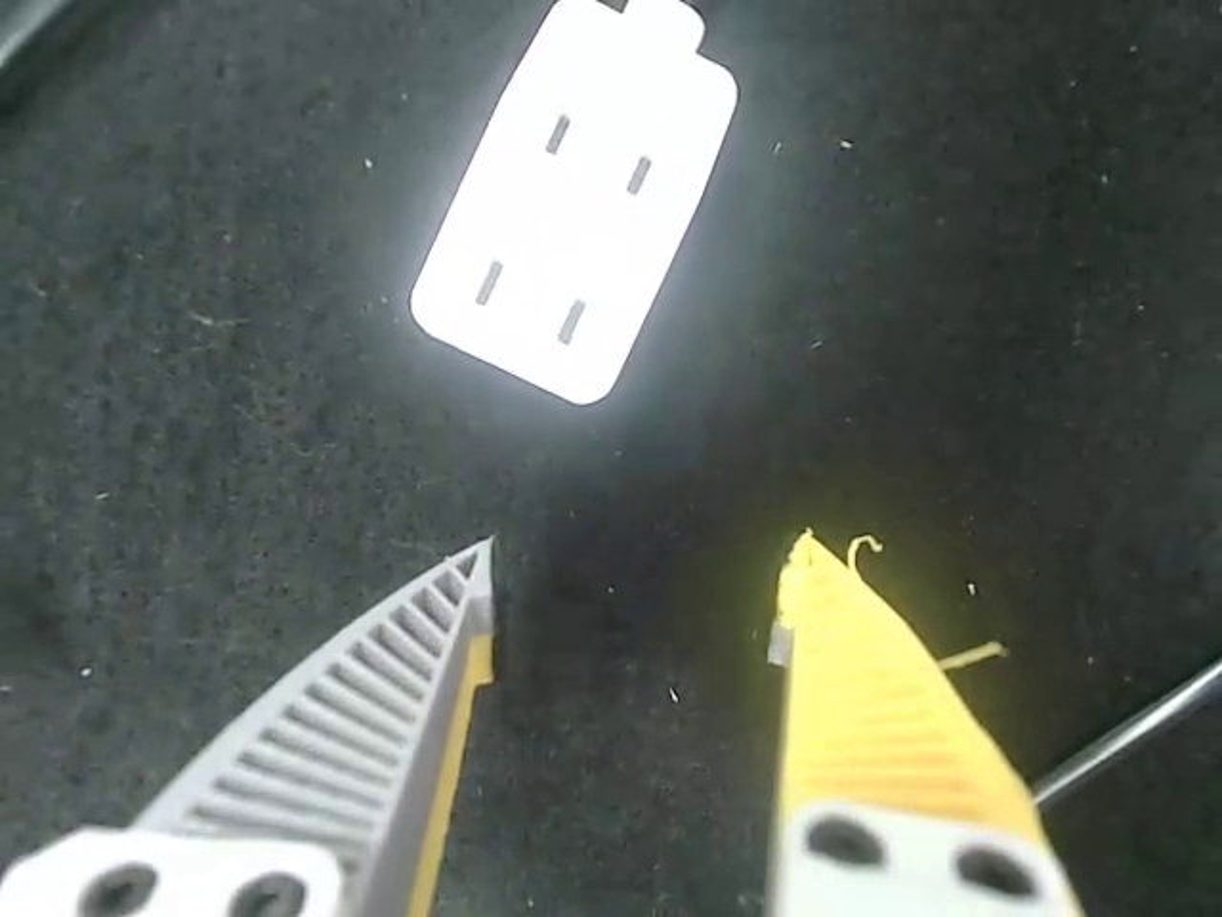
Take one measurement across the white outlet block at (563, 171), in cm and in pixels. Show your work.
Real size ≈ 2.9 cm
Opposite edges: (484, 135), (686, 229)
Size in the image = sqrt((686 - 484)^2 + (229 - 135)^2) = 223 px
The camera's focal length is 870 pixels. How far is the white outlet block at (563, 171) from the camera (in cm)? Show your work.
Distance from the camera = focal length * real size / size in the image = 870 * 2.9 / 223 = 11.3 cm
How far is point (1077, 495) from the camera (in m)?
0.141
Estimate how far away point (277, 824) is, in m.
0.077
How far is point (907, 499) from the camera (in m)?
0.140
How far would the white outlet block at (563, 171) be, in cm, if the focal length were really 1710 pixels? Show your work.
Distance from the camera = focal length * real size / size in the image = 1710 * 2.9 / 223 = 22.2 cm
